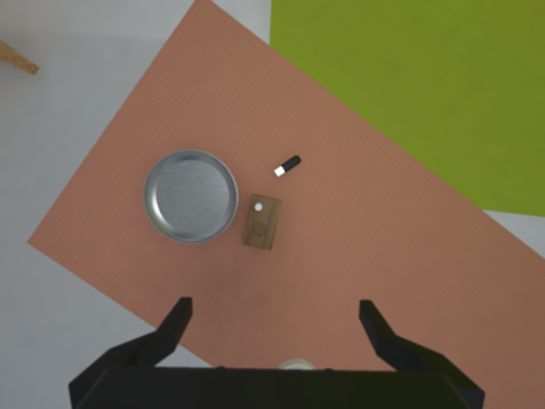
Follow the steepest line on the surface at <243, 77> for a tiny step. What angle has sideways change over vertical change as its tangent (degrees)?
90 degrees.

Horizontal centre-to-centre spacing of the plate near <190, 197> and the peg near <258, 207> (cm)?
12.3 centimetres.

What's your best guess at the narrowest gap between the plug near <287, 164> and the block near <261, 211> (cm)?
4.1 centimetres.

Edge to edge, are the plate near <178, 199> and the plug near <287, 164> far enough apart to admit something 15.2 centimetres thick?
No.

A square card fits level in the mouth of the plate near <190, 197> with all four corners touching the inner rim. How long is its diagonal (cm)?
16.5 centimetres.

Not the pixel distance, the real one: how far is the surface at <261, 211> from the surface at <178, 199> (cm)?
15.7 centimetres.

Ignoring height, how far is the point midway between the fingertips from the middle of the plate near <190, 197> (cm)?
14.3 centimetres.

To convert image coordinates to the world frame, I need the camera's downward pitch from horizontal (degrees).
85 degrees.

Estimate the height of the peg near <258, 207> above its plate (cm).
4.8 centimetres.

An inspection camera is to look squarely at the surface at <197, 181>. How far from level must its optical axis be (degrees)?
90 degrees.

